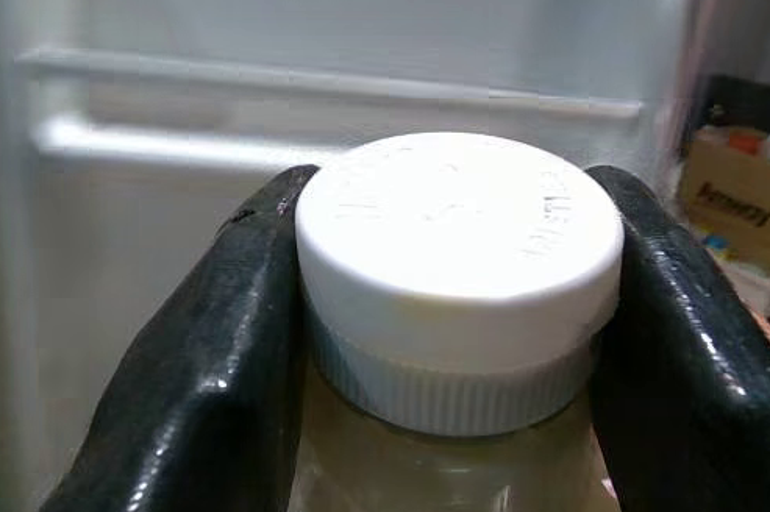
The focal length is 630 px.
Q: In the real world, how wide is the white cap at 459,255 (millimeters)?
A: 33 mm
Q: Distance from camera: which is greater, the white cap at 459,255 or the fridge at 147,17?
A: The fridge
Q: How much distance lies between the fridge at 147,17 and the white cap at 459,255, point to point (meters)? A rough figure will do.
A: 0.34 m
